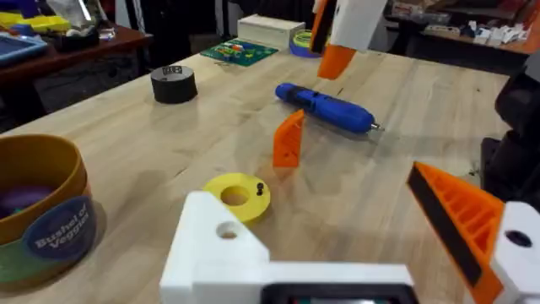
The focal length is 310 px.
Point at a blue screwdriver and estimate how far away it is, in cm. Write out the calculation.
Location: (343, 114)
Edges: (325, 121), (333, 98)
Span in pixels = sqrt((333 - 325)^2 + (121 - 98)^2) = 24 px
Actual span: about 4.3 cm
Depth = focal length * actual span / span in pixels = 310 * 4.3 / 24 = 55.5 cm
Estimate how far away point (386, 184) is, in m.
0.434
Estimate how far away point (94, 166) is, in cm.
44.9
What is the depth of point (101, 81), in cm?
287.5
